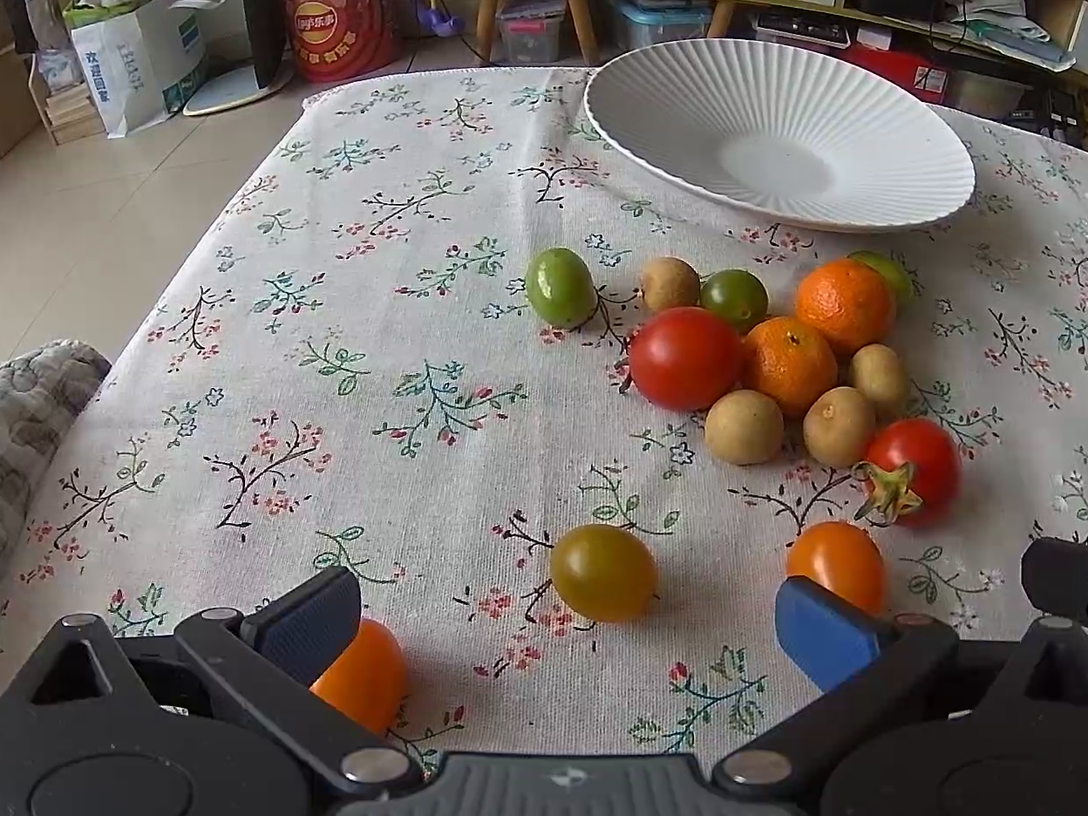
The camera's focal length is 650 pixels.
need width of the red tomato near [686, 356]
In millimeters, please. Just the number.
38

The white ribbed plate near [793, 135] and the grey quilted cushion: which of them is farther from the lens?
white ribbed plate

Need the farther of the orange cherry tomato near [837, 556] and the red tomato near [686, 356] from the camera.
red tomato

